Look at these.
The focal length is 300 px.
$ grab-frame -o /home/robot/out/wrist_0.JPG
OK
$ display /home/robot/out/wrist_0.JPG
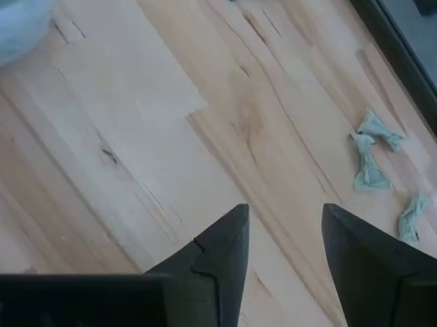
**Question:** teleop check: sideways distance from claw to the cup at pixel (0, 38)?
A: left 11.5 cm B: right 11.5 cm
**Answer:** A: left 11.5 cm

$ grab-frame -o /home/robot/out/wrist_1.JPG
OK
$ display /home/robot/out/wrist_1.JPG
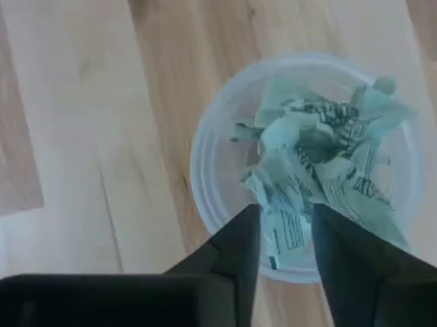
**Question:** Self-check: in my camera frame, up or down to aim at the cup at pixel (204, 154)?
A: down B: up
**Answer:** B: up

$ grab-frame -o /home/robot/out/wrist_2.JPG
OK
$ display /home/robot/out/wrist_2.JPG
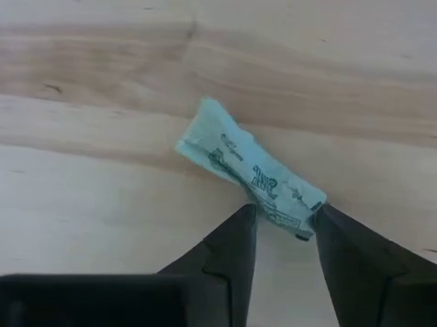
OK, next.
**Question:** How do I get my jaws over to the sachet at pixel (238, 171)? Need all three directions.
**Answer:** left 1.7 cm / up 1.7 cm / back 0.1 cm

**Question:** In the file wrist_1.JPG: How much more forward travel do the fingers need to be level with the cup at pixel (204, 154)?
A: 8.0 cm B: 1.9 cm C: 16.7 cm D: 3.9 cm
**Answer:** D: 3.9 cm

